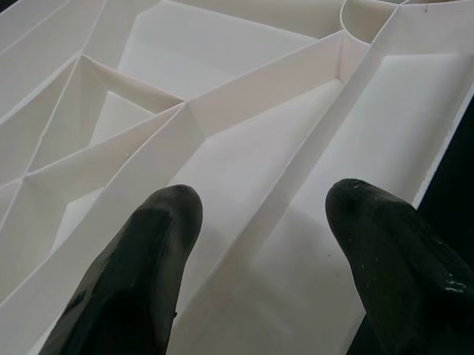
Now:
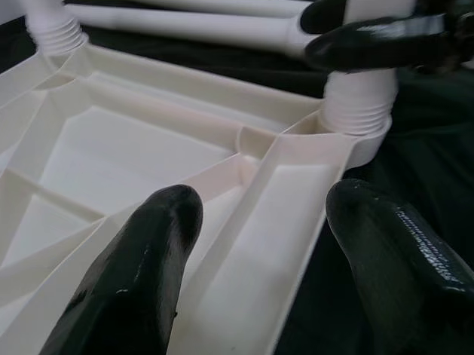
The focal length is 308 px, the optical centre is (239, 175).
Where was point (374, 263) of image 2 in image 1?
on the gripper
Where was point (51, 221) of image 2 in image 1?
[128, 111]
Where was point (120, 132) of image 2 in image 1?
[193, 22]
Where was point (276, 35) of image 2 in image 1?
out of view
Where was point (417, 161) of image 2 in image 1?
out of view
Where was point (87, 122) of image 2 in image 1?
[158, 15]
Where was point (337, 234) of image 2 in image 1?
on the gripper
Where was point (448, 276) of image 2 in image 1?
on the gripper
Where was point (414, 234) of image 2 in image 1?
on the gripper
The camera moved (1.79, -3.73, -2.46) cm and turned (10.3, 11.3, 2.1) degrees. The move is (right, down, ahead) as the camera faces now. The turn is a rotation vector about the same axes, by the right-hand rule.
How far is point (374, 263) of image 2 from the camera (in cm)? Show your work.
Match in image 1: it moves with the camera, so can't triangulate
Depth ≈ 7.3 cm
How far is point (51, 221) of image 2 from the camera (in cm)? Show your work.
Match in image 1: (128, 111)
Lens distortion: small
Without the rotation = (128, 111) rotated by (-10.3, -11.3, -2.1) degrees = (55, 170)
Shift in y = 170 − 221 = -51 px
Pixels from centre = 170 − 175 = -5 px
Depth = (focal length × move down − pixels from centre × move ahead) ÷ shift = (308 × (-3.73) − (-5) × (-2.46)) ÷ (-51) = (-1148.84 − 12.3) ÷ (-51) = -1161.14 ÷ (-51) = 22.8 cm
